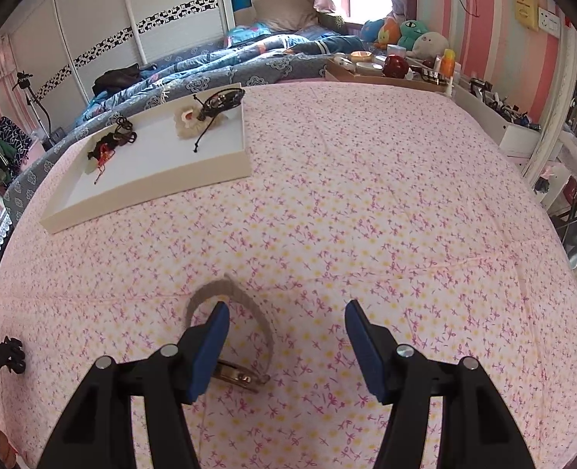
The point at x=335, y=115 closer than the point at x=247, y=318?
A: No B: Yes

A

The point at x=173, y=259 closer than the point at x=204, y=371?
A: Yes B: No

B

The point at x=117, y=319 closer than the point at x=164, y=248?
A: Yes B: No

A

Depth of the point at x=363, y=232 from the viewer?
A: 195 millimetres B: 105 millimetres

A

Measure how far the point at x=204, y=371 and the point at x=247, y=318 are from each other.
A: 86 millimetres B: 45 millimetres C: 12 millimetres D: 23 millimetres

A

